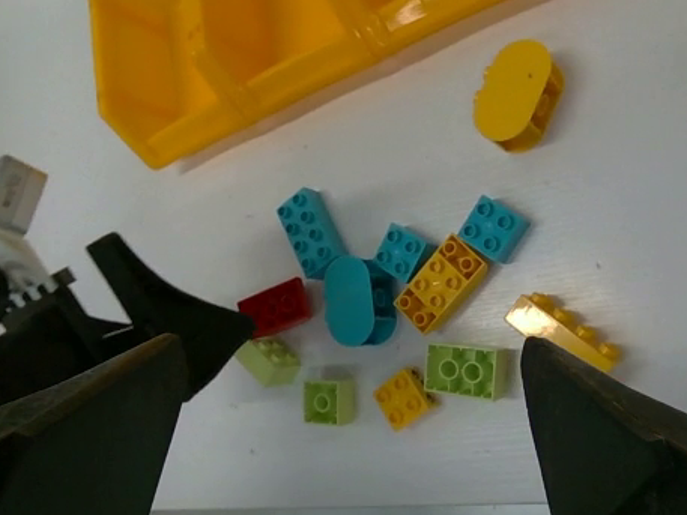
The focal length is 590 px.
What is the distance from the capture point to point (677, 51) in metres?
0.33

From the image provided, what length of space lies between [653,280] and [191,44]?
356 mm

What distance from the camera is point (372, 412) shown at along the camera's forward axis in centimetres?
42.0

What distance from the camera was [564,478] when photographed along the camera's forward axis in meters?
0.11

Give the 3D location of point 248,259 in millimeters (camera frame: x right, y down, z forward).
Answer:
(-79, 2, 501)

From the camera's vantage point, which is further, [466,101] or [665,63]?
[466,101]

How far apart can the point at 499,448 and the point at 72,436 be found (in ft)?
1.04

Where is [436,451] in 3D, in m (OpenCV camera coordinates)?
(0.063, 0.130, 0.389)

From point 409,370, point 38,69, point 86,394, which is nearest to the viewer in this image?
point 86,394

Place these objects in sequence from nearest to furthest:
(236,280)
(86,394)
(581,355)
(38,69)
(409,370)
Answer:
1. (86,394)
2. (581,355)
3. (409,370)
4. (236,280)
5. (38,69)

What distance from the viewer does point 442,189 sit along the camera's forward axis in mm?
407

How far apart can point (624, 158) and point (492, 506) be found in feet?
0.76

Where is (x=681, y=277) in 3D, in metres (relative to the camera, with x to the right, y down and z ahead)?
(0.189, 0.011, 0.318)

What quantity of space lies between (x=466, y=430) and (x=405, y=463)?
2.07 inches

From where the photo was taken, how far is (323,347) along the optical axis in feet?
1.47

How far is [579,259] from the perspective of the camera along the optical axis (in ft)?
1.15

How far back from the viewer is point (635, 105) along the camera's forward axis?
13.46 inches

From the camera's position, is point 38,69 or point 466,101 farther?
point 38,69

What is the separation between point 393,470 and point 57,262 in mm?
451

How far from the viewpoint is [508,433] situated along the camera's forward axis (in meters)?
0.36

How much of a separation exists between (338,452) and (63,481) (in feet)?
1.17

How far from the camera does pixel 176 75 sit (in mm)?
566

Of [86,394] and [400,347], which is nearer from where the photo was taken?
[86,394]
